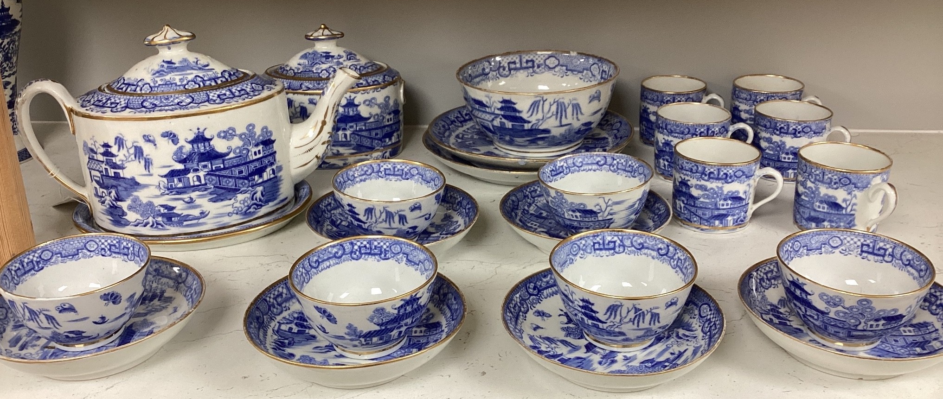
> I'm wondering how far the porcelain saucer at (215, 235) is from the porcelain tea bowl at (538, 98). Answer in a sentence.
The actual distance between the porcelain tea bowl at (538, 98) and the porcelain saucer at (215, 235) is close to 12.2 inches.
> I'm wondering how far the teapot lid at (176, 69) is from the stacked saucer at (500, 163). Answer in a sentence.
The actual distance between the stacked saucer at (500, 163) and the teapot lid at (176, 69) is close to 12.1 inches.
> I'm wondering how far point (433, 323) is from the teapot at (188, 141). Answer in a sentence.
The actual distance between the teapot at (188, 141) and point (433, 323) is close to 9.7 inches.
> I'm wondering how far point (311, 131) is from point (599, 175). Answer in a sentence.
The actual distance between point (599, 175) and point (311, 131) is close to 10.0 inches.
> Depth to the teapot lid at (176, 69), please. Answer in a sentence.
The scene depth at the teapot lid at (176, 69) is 34.1 inches.
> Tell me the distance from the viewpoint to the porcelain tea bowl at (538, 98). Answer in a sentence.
The photo places the porcelain tea bowl at (538, 98) at a depth of 38.3 inches.
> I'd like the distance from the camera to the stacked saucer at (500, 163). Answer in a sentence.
The stacked saucer at (500, 163) lies at roughly 39.6 inches from the camera.
